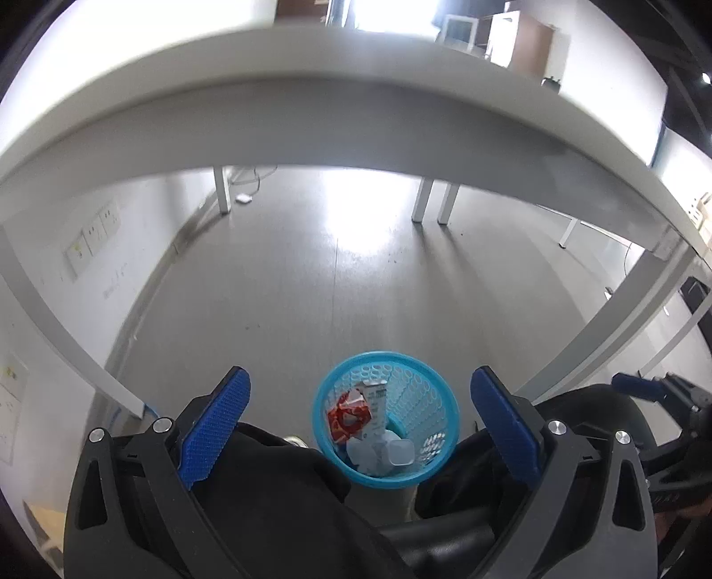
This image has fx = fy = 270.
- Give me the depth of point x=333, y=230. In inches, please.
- Estimated at 48.8 in.
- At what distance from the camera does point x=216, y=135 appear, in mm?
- The camera is 98 mm from point x=216, y=135.
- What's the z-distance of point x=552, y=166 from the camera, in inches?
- 4.3 in from the camera.
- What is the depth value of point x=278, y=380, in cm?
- 71.4 cm.
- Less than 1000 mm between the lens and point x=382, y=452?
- yes
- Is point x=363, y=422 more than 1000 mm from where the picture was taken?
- no
